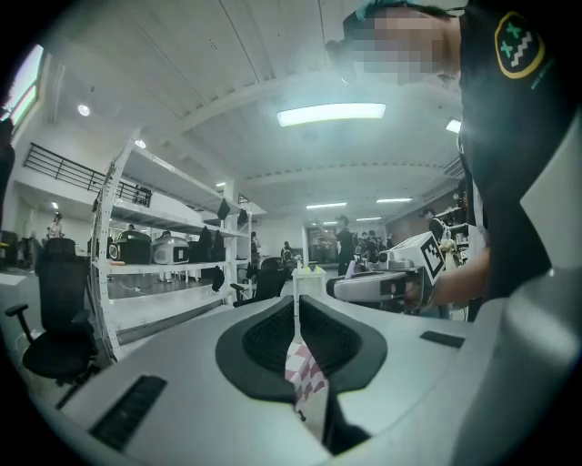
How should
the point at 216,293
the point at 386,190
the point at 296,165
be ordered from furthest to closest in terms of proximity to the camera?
1. the point at 386,190
2. the point at 296,165
3. the point at 216,293

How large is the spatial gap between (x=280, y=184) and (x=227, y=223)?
1.777 metres

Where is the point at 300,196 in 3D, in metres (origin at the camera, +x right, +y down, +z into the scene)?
(0.296, -1.158, 4.360)

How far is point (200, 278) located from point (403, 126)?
554.1 centimetres

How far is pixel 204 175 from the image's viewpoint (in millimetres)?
3565

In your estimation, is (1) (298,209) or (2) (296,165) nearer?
(2) (296,165)

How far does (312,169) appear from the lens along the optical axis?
3.054 meters

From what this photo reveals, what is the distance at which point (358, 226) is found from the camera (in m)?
5.243

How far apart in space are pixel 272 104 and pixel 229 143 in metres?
1.083

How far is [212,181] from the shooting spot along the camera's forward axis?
12.530ft

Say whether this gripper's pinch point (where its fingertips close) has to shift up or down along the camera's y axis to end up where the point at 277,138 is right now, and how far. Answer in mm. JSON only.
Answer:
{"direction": "up", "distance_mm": 1666}

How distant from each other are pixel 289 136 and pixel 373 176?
234.3cm

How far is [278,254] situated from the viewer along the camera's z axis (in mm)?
5307

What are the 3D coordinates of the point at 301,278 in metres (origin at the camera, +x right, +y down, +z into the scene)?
(0.188, 0.884, 2.484)

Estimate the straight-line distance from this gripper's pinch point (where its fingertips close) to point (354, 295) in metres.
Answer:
0.101

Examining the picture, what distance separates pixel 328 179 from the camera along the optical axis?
3.344 meters

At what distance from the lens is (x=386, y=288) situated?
15.9cm

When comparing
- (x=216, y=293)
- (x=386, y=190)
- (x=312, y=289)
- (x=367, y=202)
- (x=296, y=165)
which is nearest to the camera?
(x=216, y=293)

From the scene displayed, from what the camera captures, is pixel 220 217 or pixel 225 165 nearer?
pixel 220 217

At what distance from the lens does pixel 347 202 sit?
4.747 meters

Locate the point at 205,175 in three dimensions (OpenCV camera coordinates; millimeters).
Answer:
(-2555, -1696, 3557)

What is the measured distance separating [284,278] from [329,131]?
7.900ft

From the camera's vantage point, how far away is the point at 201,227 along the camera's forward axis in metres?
1.391

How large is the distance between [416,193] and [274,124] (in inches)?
197.05

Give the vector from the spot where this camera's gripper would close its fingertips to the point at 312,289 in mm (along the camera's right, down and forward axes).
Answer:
(387, 1044, 2347)

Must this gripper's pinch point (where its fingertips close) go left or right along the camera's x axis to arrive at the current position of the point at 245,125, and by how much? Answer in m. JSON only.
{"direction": "left", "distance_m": 0.727}

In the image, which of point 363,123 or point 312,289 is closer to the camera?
point 363,123
